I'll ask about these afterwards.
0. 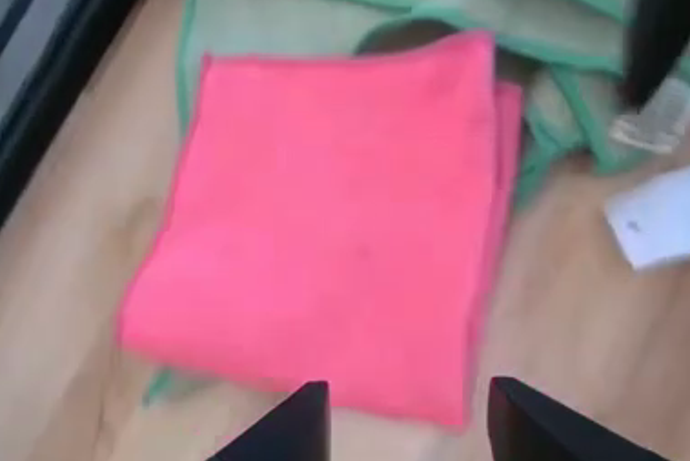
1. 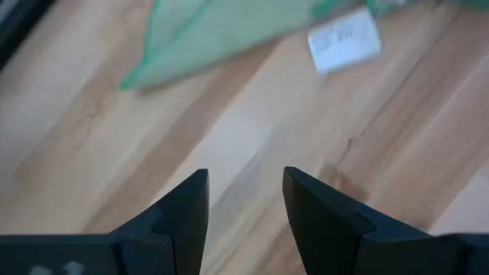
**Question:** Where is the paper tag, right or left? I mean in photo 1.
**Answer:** Right

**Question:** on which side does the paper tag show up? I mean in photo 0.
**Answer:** Right

